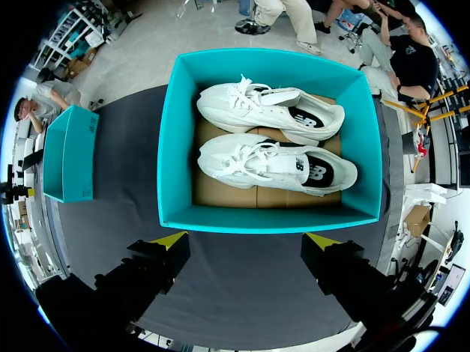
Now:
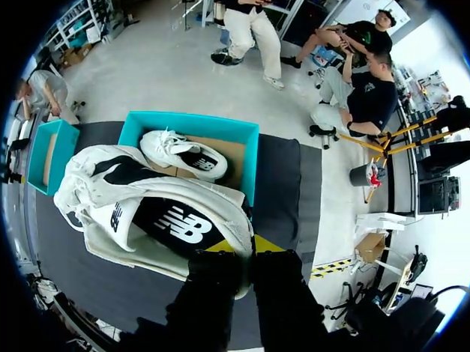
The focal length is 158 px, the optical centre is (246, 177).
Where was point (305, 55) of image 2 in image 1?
[331, 20]
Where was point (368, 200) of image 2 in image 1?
[414, 170]
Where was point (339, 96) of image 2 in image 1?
[381, 59]
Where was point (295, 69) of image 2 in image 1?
[325, 34]
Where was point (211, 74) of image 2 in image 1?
[240, 45]
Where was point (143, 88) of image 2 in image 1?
[167, 70]
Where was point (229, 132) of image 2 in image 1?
[325, 81]
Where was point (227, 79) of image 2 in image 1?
[260, 48]
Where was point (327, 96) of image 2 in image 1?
[367, 59]
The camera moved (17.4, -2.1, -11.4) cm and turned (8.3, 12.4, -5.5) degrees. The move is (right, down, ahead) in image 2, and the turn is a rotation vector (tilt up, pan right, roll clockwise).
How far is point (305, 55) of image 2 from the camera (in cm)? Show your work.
Match in image 1: (331, 20)
Lens distortion: too large to triangulate
Estimated depth ≈ 139.2 cm
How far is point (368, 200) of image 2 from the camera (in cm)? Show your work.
Match in image 1: (414, 170)
Lens distortion: too large to triangulate
Estimated depth ≈ 156.9 cm
